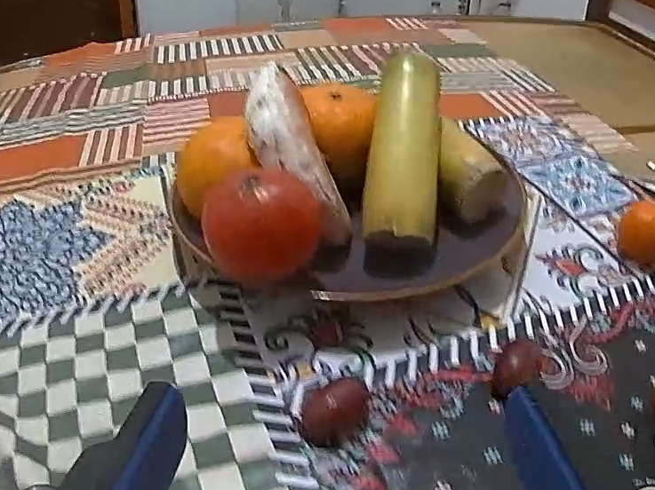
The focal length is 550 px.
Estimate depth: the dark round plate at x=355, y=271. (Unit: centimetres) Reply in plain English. The distance from the camera to the dark round plate at x=355, y=271 is 25.9 cm.
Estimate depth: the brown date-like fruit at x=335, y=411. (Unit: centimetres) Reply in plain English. The distance from the camera to the brown date-like fruit at x=335, y=411 is 18.8 cm.
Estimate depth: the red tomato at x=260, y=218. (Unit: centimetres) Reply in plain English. The distance from the camera to the red tomato at x=260, y=218 is 20.5 cm.
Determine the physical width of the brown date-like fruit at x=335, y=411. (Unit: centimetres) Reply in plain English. The brown date-like fruit at x=335, y=411 has a width of 2.7 cm.
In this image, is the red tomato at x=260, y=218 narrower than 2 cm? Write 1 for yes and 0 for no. 0
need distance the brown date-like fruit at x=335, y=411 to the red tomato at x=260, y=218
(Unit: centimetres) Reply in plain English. Between the brown date-like fruit at x=335, y=411 and the red tomato at x=260, y=218, the distance is 7.7 cm.
